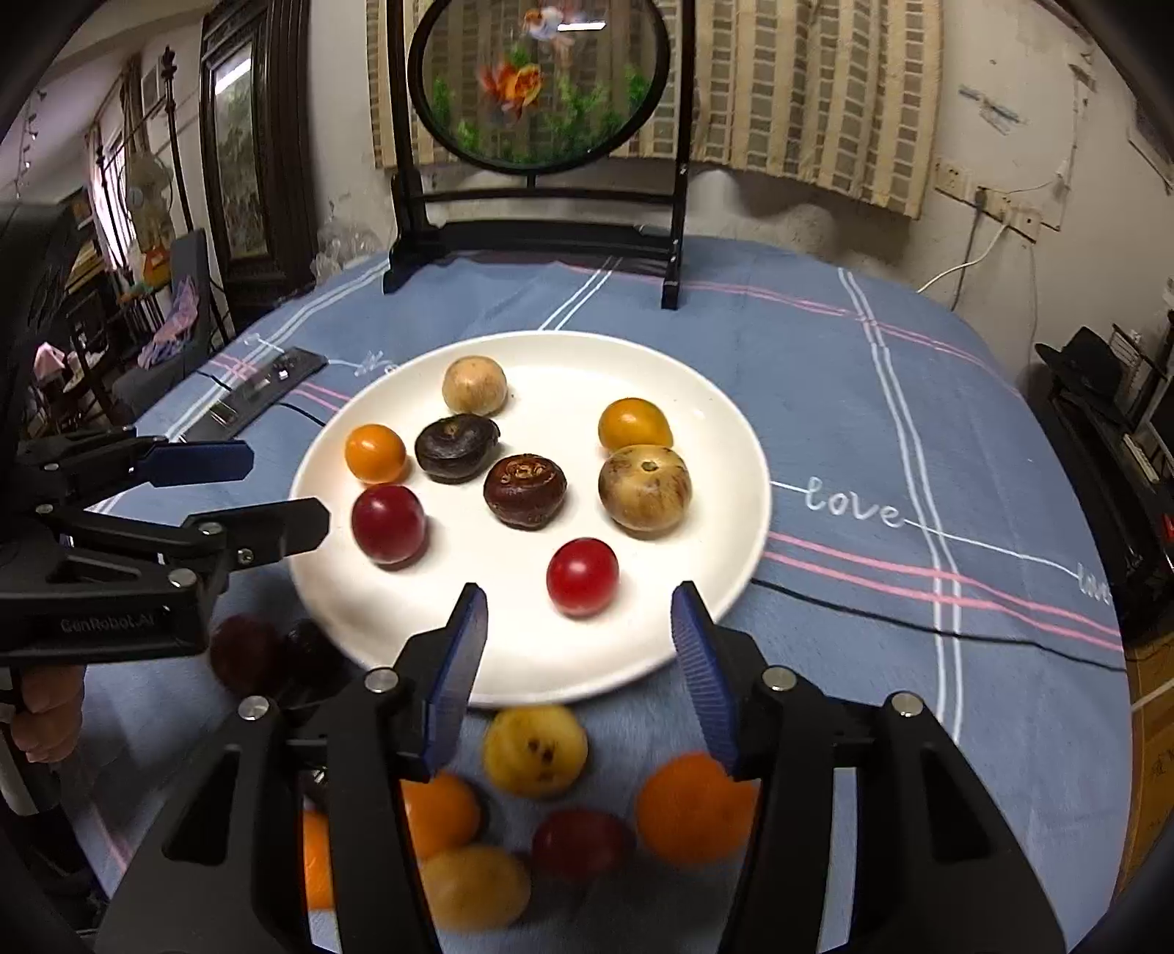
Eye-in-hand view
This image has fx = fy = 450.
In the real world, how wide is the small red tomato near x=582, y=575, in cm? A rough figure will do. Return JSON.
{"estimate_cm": 3}
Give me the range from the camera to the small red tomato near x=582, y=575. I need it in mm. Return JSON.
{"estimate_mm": 179}
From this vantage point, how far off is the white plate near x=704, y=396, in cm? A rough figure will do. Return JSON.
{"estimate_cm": 26}
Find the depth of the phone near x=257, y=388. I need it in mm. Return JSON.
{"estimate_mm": 335}
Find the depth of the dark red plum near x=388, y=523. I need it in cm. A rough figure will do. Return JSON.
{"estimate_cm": 19}
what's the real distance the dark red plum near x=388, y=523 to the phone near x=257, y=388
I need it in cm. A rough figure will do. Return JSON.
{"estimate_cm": 28}
